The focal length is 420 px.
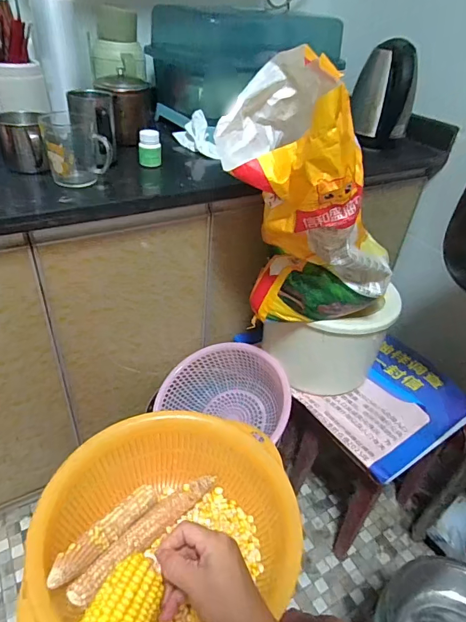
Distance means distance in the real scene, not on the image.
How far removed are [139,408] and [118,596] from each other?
2.391 ft

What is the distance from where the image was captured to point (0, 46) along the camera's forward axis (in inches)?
31.47

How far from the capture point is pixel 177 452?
0.628m

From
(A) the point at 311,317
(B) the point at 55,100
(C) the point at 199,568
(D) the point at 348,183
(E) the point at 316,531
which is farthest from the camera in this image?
(E) the point at 316,531

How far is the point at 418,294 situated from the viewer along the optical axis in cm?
140.4

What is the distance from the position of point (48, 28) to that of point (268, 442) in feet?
2.928

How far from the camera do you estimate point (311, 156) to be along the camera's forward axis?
0.553m

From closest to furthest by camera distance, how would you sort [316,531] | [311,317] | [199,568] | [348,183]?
[199,568] < [348,183] < [311,317] < [316,531]

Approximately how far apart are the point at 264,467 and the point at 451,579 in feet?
1.690

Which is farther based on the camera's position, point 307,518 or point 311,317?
point 307,518

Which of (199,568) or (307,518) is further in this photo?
(307,518)

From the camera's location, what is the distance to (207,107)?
102.5 cm

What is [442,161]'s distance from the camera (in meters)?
1.093

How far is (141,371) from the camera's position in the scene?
3.404 ft

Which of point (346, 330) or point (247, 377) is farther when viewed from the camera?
point (247, 377)

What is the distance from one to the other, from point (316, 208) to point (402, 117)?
21.56 inches

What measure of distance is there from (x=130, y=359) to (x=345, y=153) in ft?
2.246

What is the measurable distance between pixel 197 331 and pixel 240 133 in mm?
488

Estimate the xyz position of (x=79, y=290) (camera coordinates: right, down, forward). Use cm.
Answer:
(-30.3, -3.9, 82.3)

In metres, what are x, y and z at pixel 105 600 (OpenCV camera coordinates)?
(-0.109, 0.247, 0.352)

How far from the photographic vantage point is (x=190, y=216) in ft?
2.728

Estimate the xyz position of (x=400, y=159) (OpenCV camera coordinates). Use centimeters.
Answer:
(45.6, -41.2, 114.6)

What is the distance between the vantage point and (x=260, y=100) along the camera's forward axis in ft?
2.327
